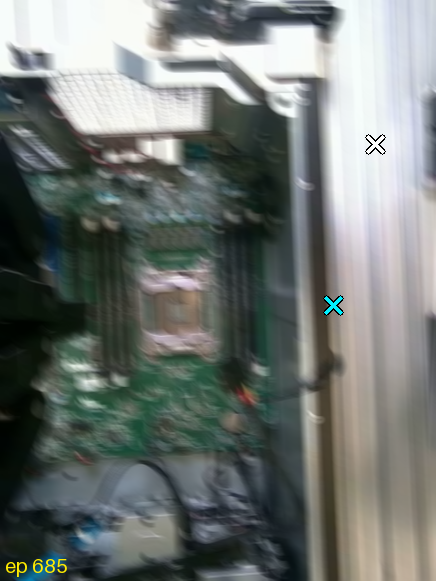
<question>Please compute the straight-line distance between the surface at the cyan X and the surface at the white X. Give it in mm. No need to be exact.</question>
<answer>180 millimeters</answer>
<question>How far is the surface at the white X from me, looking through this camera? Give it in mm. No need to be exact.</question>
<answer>384 millimeters</answer>
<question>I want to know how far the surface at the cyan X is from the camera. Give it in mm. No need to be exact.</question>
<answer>382 millimeters</answer>
